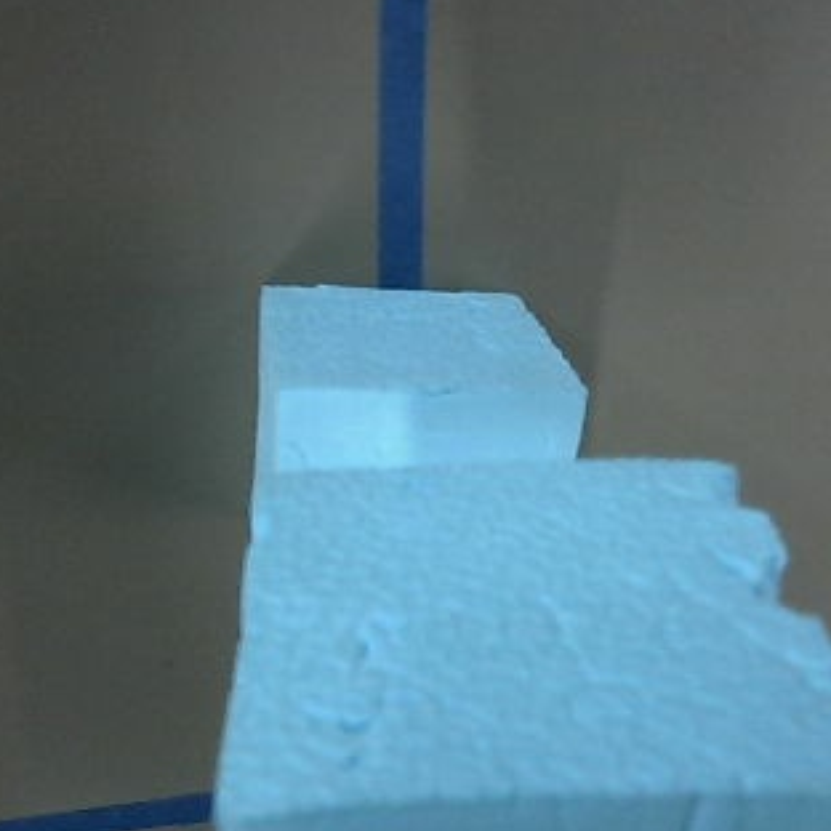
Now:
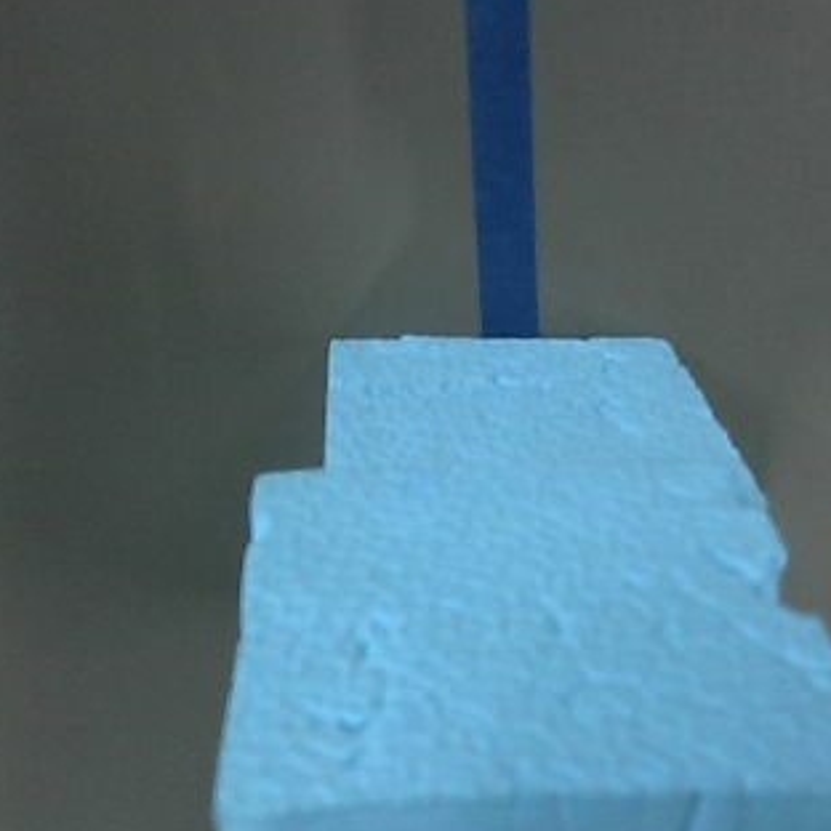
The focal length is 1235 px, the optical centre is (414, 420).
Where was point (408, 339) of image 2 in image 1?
[322, 287]
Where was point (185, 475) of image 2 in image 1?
[137, 393]
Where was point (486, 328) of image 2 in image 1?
[382, 280]
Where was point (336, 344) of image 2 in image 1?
[267, 288]
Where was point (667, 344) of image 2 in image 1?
[518, 298]
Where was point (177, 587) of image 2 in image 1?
[123, 488]
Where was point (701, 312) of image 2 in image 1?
[544, 278]
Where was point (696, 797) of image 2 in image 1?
moved
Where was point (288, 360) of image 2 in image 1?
[227, 302]
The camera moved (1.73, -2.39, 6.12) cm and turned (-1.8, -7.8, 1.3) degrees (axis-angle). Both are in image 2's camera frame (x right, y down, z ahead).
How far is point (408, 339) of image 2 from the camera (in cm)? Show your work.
Same point in image 1: (322, 287)
Lens distortion: small
With the camera's turn undone = (322, 287) rotated by (1.8, 7.8, -1.3) degrees = (487, 248)
Parallax in y = 248 − 339 = -91 px
Pixels from centre = 248 − 420 = -172 px
Depth = (focal length × move down − pixels from centre × move ahead) ÷ parallax = (1235 × (-2.39) − (-172) × 6.12) ÷ (-91) = (-2951.65 − (-1052.64)) ÷ (-91) = -1899.01 ÷ (-91) = 20.9 cm
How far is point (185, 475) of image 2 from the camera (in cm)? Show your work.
Same point in image 1: (137, 393)
Lens distortion: small
With the camera's turn undone = (137, 393) rotated by (1.8, 7.8, -1.3) degrees = (308, 359)
Parallax in x = 308 − 185 = 123 px
Pixels from centre = 308 − 414 = -106 px
Depth = (focal length × move right − pixels from centre × move ahead) ÷ parallax = (1235 × 1.73 − (-106) × 6.12) ÷ 123 = (2136.55 − (-648.72)) ÷ 123 = 2785.27 ÷ 123 = 22.6 cm
